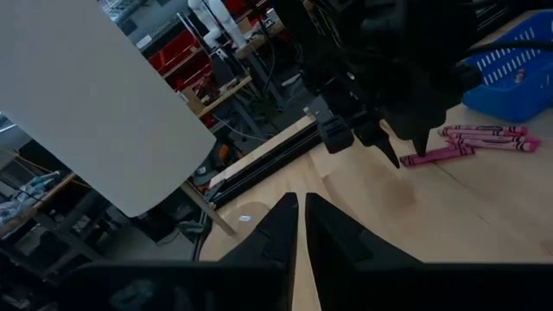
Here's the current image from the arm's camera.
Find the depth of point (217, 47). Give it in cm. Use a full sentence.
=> Point (217, 47) sits 278.1 cm from the camera.
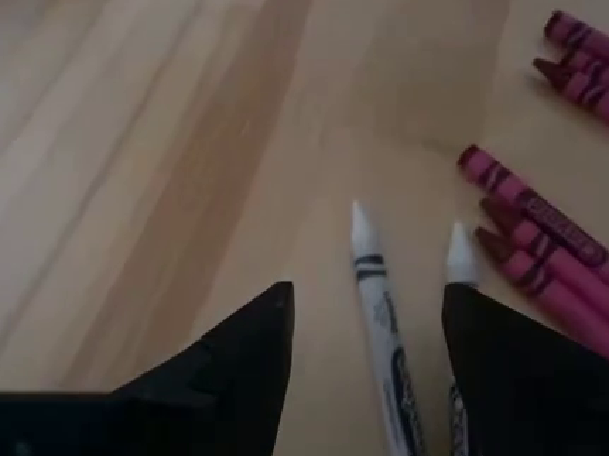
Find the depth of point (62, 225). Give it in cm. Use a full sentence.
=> Point (62, 225) sits 14.7 cm from the camera.
